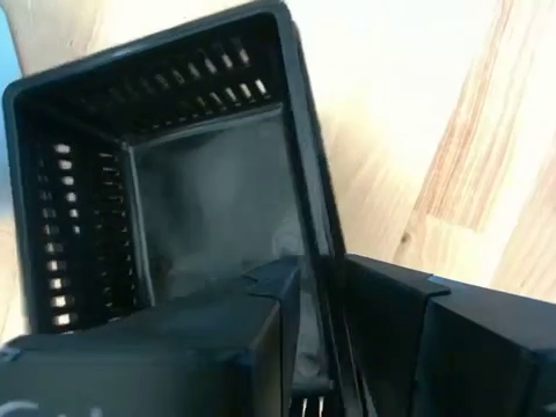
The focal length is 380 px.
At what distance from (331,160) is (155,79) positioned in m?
0.11

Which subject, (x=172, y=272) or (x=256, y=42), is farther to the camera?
(x=172, y=272)

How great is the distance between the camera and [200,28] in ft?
0.39

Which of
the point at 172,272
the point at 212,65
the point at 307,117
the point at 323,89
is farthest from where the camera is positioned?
the point at 323,89

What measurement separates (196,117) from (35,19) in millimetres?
148

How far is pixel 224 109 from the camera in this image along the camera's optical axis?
0.17m

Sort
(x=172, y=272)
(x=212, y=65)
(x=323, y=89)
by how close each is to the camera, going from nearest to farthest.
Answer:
(x=212, y=65)
(x=172, y=272)
(x=323, y=89)

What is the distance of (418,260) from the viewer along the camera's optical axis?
0.21 meters

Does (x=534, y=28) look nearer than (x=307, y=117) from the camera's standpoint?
No

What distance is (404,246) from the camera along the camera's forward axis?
21.1 cm

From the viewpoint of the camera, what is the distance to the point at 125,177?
7.21 inches

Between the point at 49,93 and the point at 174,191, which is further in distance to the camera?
the point at 174,191

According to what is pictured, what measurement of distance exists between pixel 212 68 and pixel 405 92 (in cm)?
12.2

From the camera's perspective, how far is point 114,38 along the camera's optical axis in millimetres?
227

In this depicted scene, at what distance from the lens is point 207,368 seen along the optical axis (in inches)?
1.31

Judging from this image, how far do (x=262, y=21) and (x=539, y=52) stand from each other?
17.3cm

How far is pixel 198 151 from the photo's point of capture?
17.9 centimetres

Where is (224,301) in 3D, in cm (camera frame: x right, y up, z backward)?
(-0.8, -1.5, -5.9)

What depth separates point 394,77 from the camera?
0.696 ft

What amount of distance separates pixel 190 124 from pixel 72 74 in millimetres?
56

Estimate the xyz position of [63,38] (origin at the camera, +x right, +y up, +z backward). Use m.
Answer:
(-0.132, 0.104, -0.230)

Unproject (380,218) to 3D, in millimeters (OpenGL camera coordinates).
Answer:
(58, -6, -212)

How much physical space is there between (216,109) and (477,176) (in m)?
0.15
